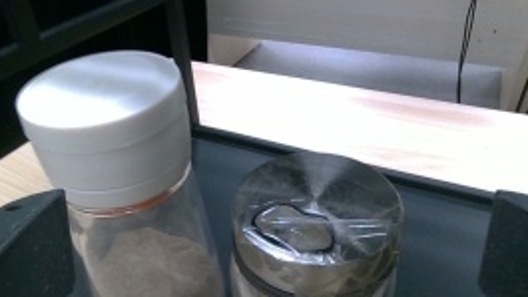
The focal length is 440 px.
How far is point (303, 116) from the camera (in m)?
0.492
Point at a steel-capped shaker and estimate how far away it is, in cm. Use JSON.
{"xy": [313, 278], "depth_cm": 15.9}
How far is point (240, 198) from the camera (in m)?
0.181
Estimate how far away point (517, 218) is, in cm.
8.5
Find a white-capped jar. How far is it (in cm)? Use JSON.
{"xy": [124, 200], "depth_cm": 18.7}
